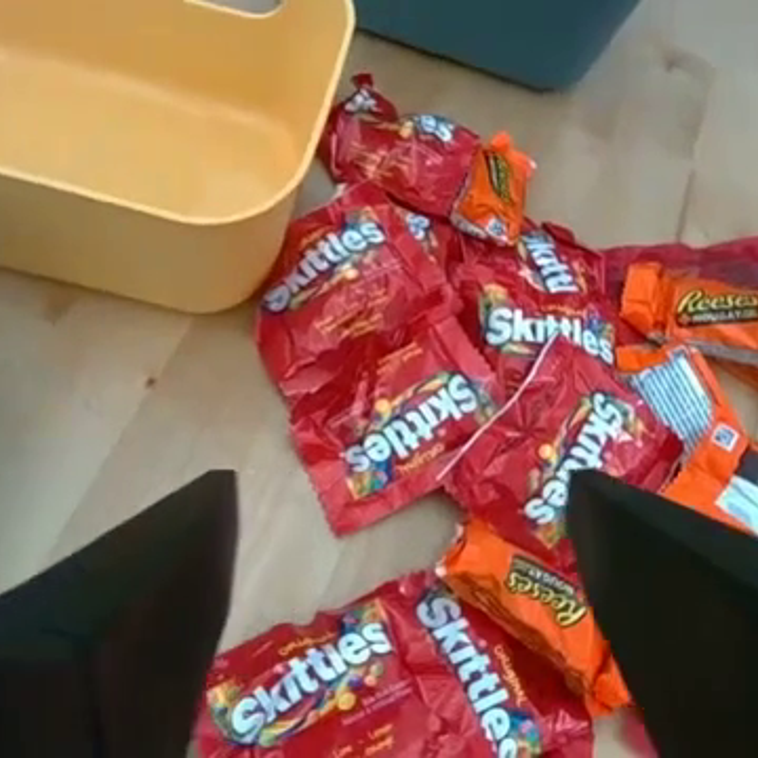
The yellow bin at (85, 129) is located 282 mm from the end effector's fingertips.
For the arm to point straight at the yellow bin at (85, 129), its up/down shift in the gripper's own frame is 60 mm up.
